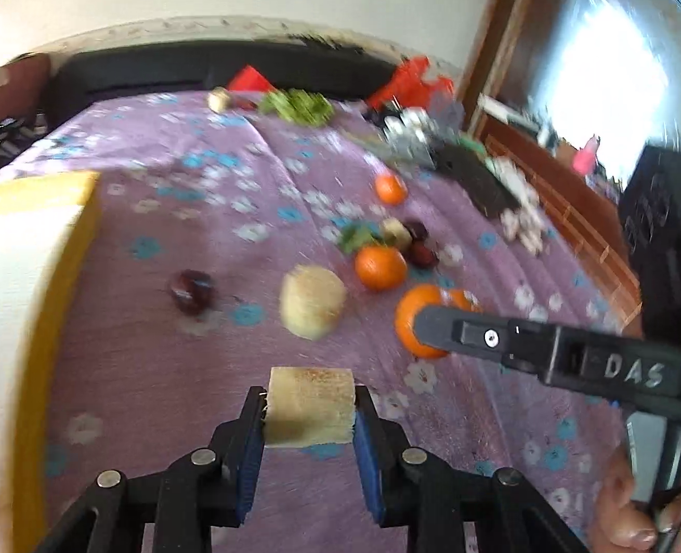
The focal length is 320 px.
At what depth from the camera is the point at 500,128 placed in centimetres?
117.2

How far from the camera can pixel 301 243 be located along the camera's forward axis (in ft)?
0.83

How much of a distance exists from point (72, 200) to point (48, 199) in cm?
2.7

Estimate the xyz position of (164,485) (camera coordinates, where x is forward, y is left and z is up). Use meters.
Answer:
(0.054, 0.041, -0.048)

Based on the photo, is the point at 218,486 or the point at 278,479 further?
the point at 278,479

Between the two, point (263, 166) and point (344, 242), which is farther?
point (263, 166)

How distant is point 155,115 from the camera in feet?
1.39

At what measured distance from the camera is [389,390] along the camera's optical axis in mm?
178

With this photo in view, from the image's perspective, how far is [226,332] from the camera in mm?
176

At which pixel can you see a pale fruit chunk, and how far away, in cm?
[311,405], 10.4 cm

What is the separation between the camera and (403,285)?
0.25 metres

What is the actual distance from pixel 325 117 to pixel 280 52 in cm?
104.6

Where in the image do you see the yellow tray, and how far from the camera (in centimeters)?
(56, 295), 13.0 centimeters

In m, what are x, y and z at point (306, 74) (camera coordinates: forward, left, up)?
(1.252, 0.129, 0.935)

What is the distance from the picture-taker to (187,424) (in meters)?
0.13

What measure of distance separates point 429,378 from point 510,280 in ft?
0.56

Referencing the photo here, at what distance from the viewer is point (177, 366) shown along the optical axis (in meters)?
0.15

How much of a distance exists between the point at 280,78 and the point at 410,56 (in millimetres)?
781

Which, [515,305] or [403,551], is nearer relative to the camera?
[403,551]
